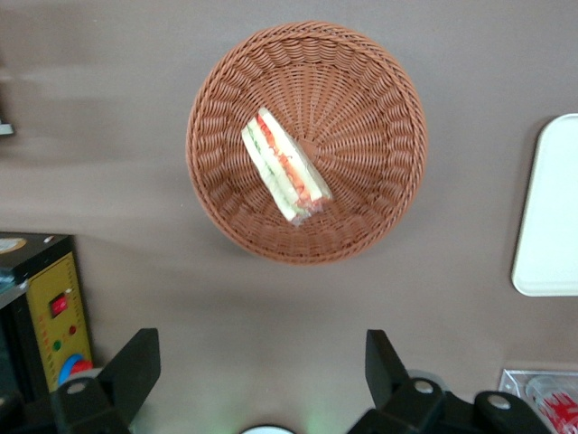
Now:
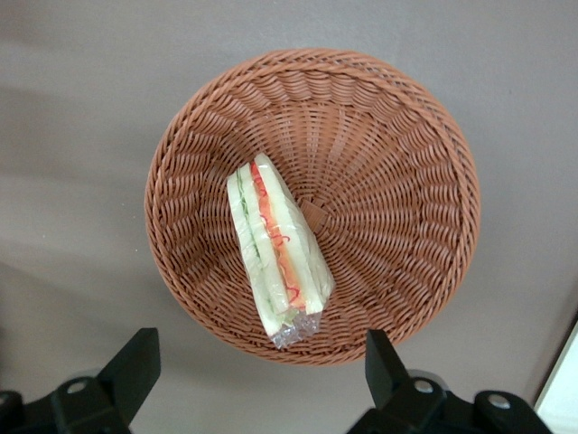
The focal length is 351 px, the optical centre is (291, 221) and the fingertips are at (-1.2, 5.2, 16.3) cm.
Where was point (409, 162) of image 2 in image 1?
[370, 95]
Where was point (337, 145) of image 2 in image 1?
[315, 92]
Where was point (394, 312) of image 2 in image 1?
[381, 210]
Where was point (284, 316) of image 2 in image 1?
[297, 205]
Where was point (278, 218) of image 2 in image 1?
[282, 146]
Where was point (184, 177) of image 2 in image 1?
[210, 136]
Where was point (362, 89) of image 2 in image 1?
[324, 46]
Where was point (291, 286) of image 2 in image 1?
[298, 185]
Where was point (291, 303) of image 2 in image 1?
[300, 195]
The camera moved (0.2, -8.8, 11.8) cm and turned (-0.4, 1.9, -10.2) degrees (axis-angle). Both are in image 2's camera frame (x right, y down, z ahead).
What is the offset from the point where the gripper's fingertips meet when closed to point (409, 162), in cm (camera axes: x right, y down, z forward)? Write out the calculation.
Match in image 1: (370, 95)
Lens distortion: small
With the camera's turn undone = (370, 95) rotated by (0.4, -1.9, 10.2) degrees = (379, 108)
Parallax in y = 108 - 162 = -54 px
Pixels from centre = 108 - 221 = -113 px
Depth = (focal length * move down - pixels from centre * move ahead) / parallax = (351 * (-8.8) - (-113) * 11.8) / (-54) = (-3088.8 - (-1333.4)) / (-54) = -1755.4 / (-54) = 32.5 cm
Right of the camera = (x - centre x) * depth / focal length = (409 - 291) * 32.5 / 351 = 10.9 cm
Down from the camera = (y - centre y) * depth / focal length = (162 - 221) * 32.5 / 351 = -5.5 cm
Offset = (right, down, depth) - fingertips = (10.9, -5.5, 32.5) - (-1.2, 5.2, 16.3) = (12.1, -10.7, 16.2) cm
Between the fingers? no
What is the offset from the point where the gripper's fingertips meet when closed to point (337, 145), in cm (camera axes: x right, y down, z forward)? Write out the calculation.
Match in image 1: (315, 92)
Lens distortion: small
With the camera's turn undone = (315, 92) rotated by (0.4, -1.9, 10.2) degrees = (326, 95)
Parallax in y = 95 - 145 = -50 px
Pixels from centre = 95 - 221 = -126 px
Depth = (focal length * move down - pixels from centre * move ahead) / parallax = (351 * (-8.8) - (-126) * 11.8) / (-50) = (-3088.8 - (-1486.8)) / (-50) = -1602 / (-50) = 32.0 cm
Right of the camera = (x - centre x) * depth / focal length = (337 - 291) * 32.0 / 351 = 4.2 cm
Down from the camera = (y - centre y) * depth / focal length = (145 - 221) * 32.0 / 351 = -6.9 cm
Offset = (right, down, depth) - fingertips = (4.2, -6.9, 32.0) - (-1.2, 5.2, 16.3) = (5.4, -12.1, 15.7) cm
Between the fingers? no
